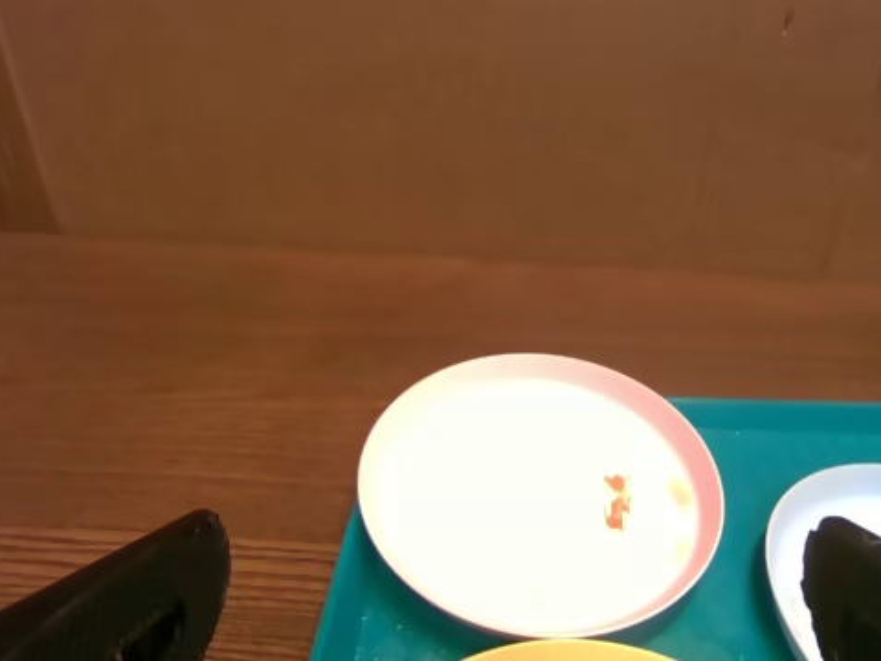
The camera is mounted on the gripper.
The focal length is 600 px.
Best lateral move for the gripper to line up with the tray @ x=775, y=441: right.
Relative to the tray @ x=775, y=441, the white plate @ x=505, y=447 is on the left in the image.
